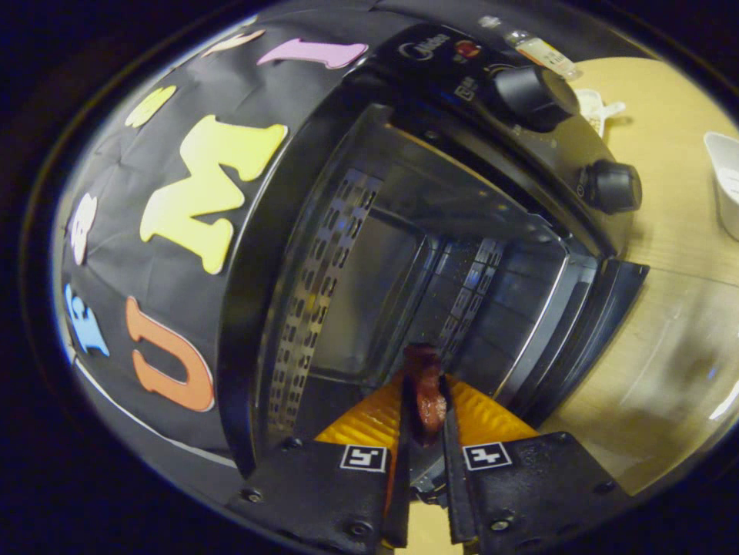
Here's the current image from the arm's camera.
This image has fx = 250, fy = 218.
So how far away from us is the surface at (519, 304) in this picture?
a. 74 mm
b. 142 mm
b

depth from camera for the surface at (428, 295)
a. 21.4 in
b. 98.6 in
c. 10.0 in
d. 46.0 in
c

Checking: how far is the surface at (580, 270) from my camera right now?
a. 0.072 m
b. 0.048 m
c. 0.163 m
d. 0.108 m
d

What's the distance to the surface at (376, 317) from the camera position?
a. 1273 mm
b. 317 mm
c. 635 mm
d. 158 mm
b

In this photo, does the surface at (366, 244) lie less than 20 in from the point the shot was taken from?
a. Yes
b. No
a

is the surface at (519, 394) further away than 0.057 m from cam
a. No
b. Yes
b

